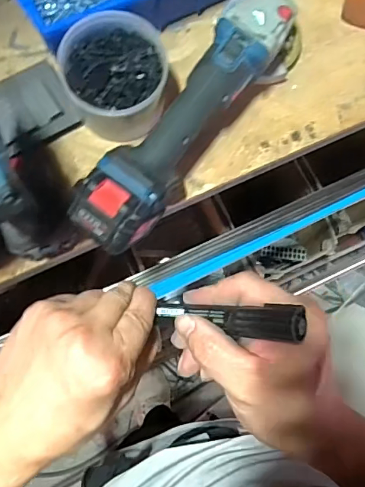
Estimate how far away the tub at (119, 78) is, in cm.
52.3
